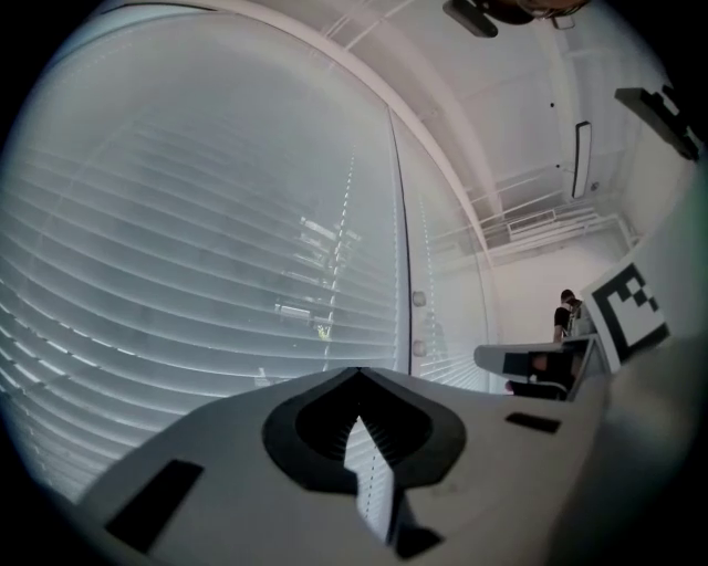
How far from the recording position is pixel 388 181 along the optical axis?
0.432 metres

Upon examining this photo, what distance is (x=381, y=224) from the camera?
1.162 feet

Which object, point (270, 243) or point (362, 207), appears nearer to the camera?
point (270, 243)

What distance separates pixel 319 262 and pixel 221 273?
0.122m

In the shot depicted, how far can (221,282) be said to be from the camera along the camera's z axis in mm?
139

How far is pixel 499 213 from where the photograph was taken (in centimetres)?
246.6

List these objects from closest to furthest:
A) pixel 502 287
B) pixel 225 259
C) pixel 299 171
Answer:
pixel 225 259, pixel 299 171, pixel 502 287

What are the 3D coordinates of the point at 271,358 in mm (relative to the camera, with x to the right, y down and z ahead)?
(-88, 80, 157)

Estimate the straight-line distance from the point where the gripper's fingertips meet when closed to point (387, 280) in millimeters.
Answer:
233

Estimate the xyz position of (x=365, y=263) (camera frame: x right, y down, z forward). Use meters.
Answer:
(0.019, -0.035, 0.294)

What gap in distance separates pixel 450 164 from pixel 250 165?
282.9 centimetres

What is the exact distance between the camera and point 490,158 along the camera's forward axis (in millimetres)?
1636

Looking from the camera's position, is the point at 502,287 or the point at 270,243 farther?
the point at 502,287

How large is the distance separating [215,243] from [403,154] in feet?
2.513

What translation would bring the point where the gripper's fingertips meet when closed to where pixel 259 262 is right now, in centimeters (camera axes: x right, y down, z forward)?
(-11.4, -7.7, 6.1)

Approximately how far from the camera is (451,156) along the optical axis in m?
1.811

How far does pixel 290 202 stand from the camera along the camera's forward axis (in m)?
0.214

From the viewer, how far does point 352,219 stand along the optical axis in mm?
295

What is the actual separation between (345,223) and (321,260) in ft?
0.300

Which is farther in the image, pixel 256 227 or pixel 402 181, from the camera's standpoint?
pixel 402 181

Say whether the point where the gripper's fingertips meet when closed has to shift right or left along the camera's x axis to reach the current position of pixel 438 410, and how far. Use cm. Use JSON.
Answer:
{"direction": "right", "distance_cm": 2.6}

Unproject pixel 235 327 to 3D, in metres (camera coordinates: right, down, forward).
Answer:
(-0.117, 0.043, 0.139)

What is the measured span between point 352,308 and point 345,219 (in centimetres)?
15.6

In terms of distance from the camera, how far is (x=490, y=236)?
2.924m

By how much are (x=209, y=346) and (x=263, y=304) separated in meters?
0.068

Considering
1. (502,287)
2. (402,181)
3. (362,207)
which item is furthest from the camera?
(502,287)

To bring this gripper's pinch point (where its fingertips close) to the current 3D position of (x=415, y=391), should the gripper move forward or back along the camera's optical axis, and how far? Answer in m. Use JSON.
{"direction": "back", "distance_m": 0.040}
